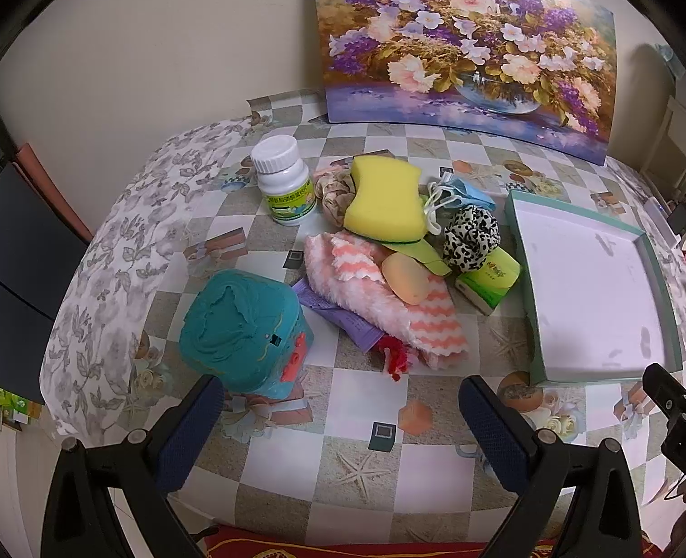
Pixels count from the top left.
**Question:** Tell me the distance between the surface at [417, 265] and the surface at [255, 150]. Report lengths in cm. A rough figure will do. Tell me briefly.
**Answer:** Somewhere around 20 centimeters.

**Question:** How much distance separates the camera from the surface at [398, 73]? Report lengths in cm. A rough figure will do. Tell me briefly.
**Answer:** Close to 37 centimeters.

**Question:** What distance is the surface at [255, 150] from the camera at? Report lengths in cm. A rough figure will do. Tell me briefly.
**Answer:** Somewhere near 26 centimeters.

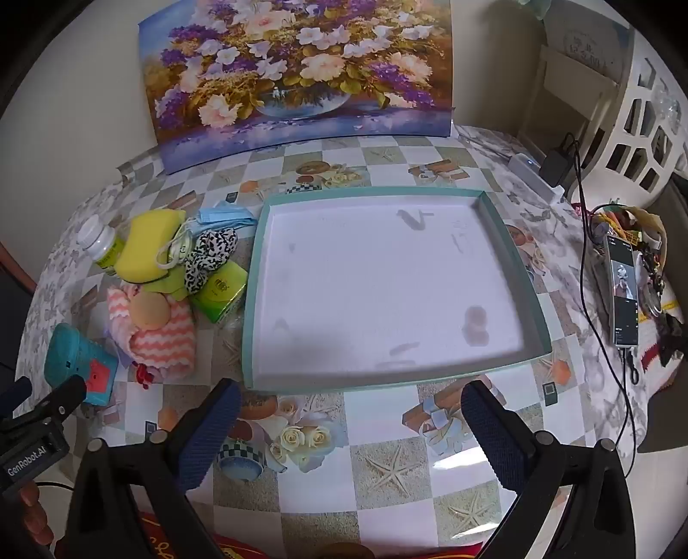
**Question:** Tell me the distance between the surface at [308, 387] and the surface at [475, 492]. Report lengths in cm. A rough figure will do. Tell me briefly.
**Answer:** Somewhere around 18 centimeters.

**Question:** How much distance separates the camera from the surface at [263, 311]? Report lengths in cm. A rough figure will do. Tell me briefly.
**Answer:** Close to 26 centimeters.

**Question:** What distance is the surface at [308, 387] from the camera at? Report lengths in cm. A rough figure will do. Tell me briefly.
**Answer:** Somewhere near 22 centimeters.

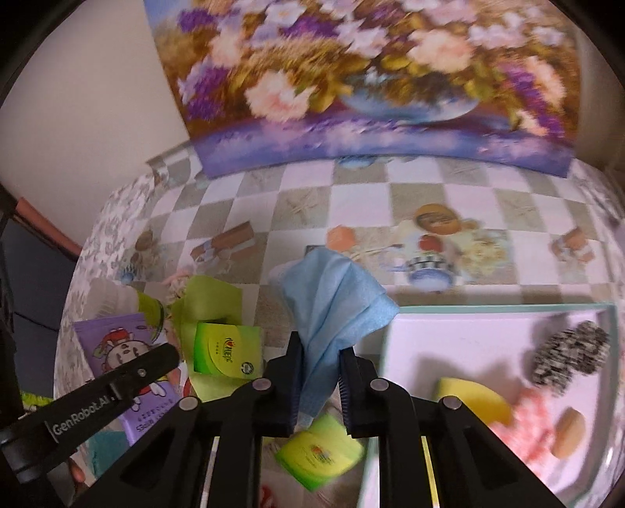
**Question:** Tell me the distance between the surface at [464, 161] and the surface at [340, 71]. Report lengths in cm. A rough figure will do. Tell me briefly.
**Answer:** Somewhere around 19 centimeters.

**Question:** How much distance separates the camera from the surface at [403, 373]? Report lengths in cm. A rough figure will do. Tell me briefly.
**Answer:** Close to 17 centimeters.

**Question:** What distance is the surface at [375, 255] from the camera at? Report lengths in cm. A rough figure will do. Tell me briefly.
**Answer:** Somewhere near 22 centimeters.

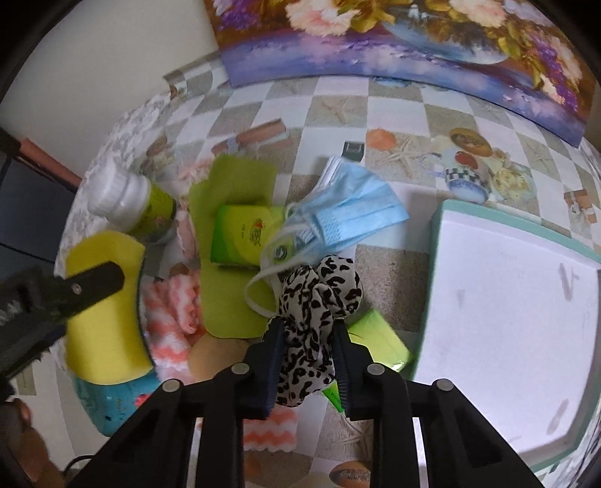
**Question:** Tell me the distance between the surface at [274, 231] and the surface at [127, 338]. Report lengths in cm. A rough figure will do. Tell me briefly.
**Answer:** Somewhere around 12 centimeters.

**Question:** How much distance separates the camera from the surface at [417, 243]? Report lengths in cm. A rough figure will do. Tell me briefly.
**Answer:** Close to 16 centimeters.

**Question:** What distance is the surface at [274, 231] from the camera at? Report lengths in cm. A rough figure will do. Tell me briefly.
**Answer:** Somewhere near 16 centimeters.

